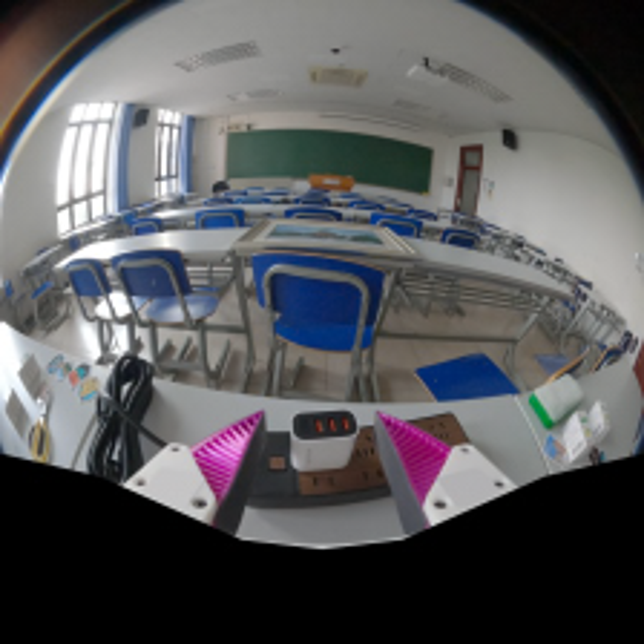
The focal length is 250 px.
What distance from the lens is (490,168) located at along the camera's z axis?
12.194 feet

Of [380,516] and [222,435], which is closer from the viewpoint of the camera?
[222,435]

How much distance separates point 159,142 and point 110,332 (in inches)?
209.25

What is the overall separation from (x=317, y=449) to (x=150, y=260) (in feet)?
2.81

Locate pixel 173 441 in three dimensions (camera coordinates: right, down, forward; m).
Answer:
(-0.162, 0.131, 0.215)

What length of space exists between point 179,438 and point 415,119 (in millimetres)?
6941

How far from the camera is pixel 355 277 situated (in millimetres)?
641

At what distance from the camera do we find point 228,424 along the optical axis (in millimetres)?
250

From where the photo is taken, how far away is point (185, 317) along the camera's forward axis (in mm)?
916

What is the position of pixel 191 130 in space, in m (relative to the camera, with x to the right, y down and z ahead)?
(-3.498, -5.071, 4.451)

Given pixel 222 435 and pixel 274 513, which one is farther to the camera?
pixel 274 513

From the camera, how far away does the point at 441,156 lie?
17.508 feet

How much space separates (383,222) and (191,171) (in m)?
6.39

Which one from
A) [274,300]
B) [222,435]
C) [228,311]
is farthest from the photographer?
[228,311]

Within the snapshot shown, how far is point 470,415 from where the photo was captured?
27.5 cm

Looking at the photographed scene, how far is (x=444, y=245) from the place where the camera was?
1116 mm

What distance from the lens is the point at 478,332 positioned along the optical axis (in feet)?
6.27

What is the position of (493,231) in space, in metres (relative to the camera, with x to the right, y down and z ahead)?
(2.692, -1.416, 3.099)

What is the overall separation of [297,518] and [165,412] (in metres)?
0.20

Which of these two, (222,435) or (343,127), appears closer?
(222,435)

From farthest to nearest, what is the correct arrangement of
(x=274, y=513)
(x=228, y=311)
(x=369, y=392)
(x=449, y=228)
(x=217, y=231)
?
(x=228, y=311)
(x=449, y=228)
(x=369, y=392)
(x=217, y=231)
(x=274, y=513)

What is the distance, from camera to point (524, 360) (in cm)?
161.6

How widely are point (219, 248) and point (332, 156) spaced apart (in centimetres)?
609.7
